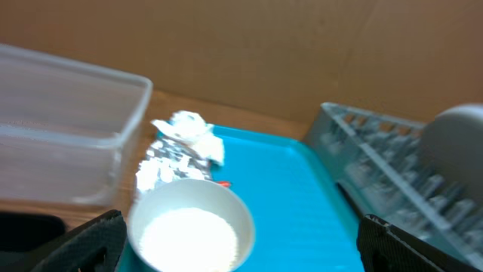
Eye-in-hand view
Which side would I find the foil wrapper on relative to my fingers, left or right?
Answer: Left
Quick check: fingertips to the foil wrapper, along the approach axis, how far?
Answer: 0.196 meters
